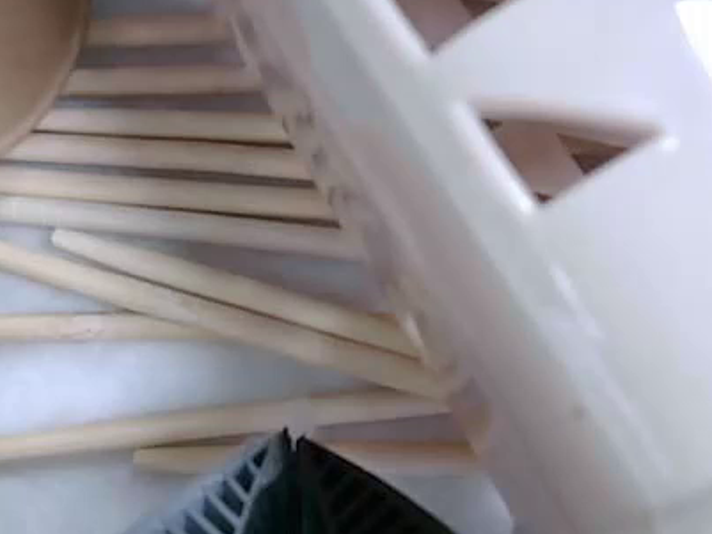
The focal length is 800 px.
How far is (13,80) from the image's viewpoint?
0.158 meters

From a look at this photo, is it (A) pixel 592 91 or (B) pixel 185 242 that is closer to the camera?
(A) pixel 592 91

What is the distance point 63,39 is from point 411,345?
9.0 centimetres

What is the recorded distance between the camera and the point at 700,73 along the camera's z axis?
0.072m

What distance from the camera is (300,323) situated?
14.4cm

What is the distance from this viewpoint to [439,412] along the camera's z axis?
0.138m

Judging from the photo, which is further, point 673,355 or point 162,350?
point 162,350

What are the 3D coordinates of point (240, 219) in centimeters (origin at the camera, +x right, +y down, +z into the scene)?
(-2.2, -0.9, 15.0)

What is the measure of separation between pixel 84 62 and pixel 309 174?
5.4 cm

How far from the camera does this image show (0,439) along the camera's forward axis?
0.146 m

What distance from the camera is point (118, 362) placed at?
0.484ft

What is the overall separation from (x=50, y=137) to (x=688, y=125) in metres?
0.125

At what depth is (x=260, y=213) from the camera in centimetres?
15.0

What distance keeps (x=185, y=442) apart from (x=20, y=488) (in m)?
0.031

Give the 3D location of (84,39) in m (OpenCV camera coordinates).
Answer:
(-0.053, -0.044, 0.160)

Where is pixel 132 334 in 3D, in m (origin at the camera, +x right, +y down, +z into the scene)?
(-0.042, 0.013, 0.148)

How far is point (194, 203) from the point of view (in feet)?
0.494

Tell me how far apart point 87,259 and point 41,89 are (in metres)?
0.035

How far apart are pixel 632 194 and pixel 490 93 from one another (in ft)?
0.051

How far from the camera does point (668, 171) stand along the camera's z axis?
0.231 feet

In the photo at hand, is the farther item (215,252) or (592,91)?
(215,252)
